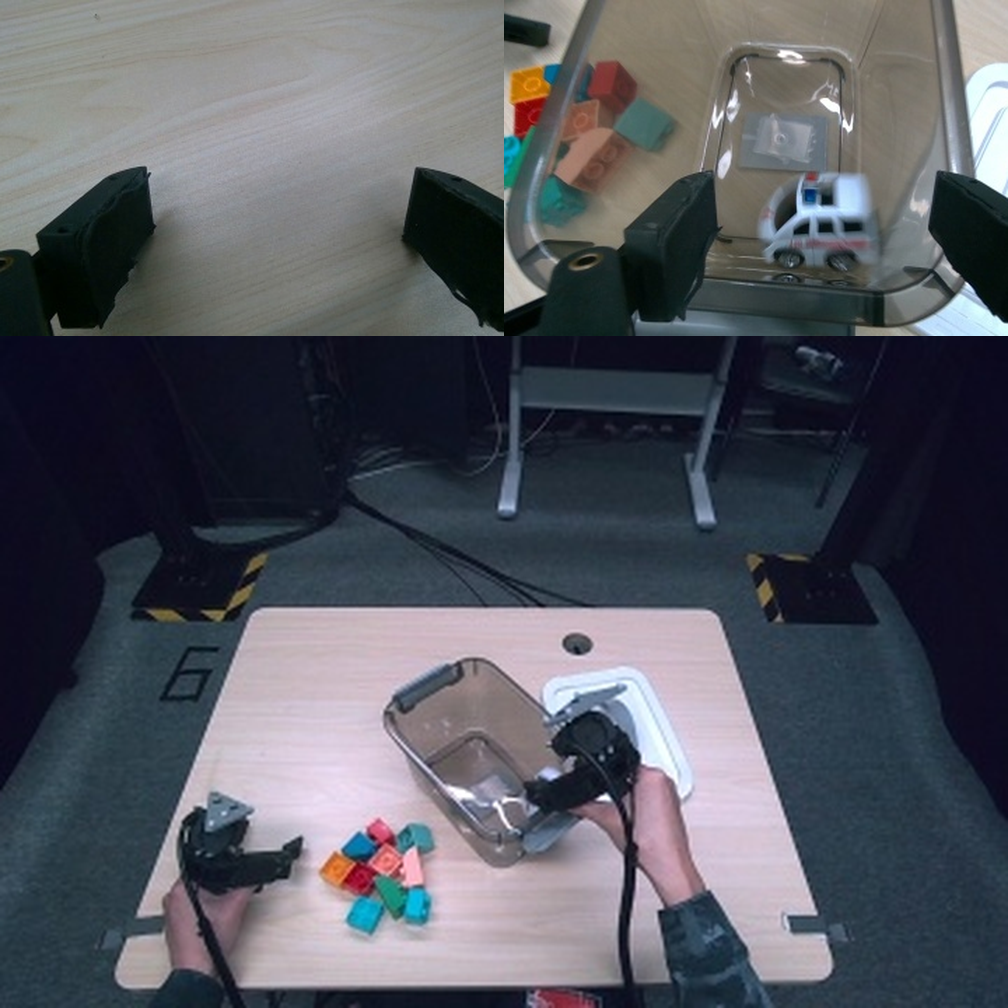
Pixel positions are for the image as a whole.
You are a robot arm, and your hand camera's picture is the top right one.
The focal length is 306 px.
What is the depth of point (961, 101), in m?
0.123
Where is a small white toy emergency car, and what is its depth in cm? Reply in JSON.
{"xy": [819, 222], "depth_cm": 22.7}
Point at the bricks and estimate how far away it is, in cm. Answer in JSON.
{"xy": [591, 147], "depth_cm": 13.9}
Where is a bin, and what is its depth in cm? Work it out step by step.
Pixel: (949, 140)
Opposite edges: (524, 163), (971, 163)
Span in the image = 971 - 524 = 447 px
Actual span ~ 16.7 cm
Depth = focal length * actual span / span in the image = 306 * 16.7 / 447 = 11.4 cm
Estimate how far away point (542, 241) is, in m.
0.094
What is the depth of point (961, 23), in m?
0.303
